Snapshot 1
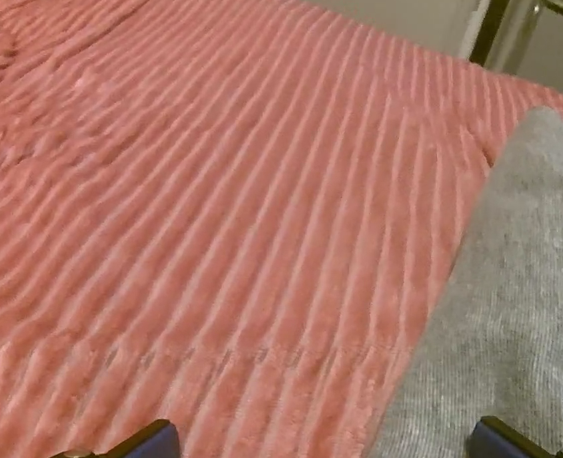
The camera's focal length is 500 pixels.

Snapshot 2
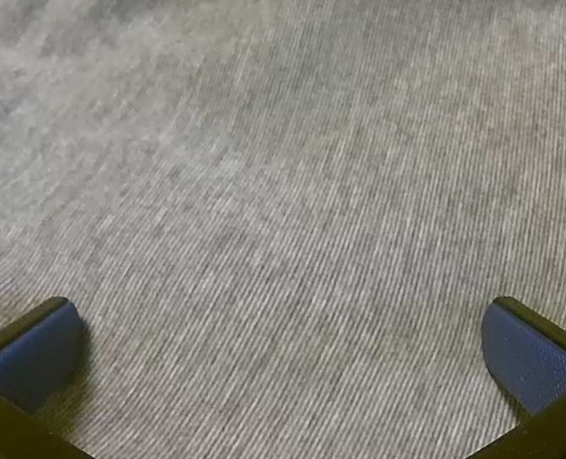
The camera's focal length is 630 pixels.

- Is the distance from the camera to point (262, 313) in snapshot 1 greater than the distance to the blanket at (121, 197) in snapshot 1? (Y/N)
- N
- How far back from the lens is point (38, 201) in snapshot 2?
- 0.163 meters
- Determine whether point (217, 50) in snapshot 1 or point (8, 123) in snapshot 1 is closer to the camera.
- point (8, 123) in snapshot 1
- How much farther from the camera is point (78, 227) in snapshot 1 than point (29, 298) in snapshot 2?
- 0.092 meters
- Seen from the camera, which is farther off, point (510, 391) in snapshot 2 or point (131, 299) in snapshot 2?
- point (131, 299) in snapshot 2
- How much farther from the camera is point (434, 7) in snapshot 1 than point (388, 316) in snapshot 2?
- 1.488 meters
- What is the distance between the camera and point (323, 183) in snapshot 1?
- 0.292 meters
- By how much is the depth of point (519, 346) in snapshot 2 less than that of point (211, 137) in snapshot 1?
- 0.194 meters
